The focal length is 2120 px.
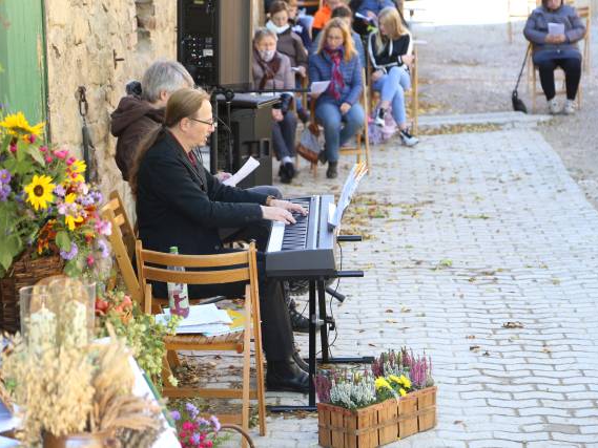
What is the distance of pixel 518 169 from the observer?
21.7 metres

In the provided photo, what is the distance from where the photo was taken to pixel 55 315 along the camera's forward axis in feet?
16.0

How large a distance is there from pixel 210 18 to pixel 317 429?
242 inches

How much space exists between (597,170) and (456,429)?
509 inches

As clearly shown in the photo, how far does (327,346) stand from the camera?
1063 cm

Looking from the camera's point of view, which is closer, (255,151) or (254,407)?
(254,407)

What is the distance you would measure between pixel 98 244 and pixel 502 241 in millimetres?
9599

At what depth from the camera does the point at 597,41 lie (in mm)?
43329

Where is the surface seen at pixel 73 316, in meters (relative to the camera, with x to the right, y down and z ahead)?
(-0.52, 0.21, 4.89)

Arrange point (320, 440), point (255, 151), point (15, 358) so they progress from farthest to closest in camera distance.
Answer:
point (255, 151) > point (320, 440) > point (15, 358)

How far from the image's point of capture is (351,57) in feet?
68.9

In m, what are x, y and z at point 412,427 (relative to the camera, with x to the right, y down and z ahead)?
(0.48, 0.86, 8.97)

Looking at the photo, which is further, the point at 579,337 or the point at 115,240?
the point at 579,337

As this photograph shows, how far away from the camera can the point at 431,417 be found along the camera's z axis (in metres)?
9.11

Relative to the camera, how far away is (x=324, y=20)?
1087 inches

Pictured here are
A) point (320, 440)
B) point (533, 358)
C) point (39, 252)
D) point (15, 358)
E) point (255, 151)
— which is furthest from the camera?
point (255, 151)

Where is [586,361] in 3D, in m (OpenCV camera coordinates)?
(1.47, 0.70, 10.82)

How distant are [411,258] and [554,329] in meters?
3.45

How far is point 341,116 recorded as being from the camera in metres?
21.2

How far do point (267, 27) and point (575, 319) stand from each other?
1114cm

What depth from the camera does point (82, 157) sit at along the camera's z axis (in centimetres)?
1169

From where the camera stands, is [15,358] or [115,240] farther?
[115,240]

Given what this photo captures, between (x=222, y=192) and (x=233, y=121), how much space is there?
5.58 m
